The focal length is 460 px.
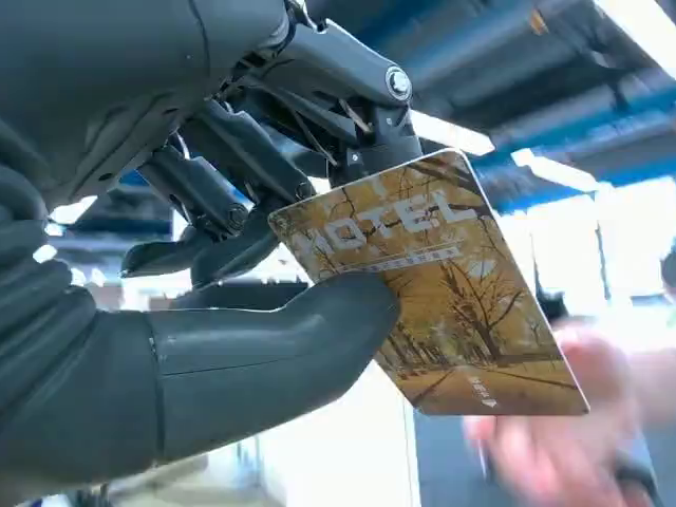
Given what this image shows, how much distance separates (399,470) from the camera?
62.6cm

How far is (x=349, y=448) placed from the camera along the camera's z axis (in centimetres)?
60.7

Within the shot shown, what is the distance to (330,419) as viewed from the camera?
1.977 feet

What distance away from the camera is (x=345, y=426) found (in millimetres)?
609

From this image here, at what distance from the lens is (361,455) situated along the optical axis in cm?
61.2
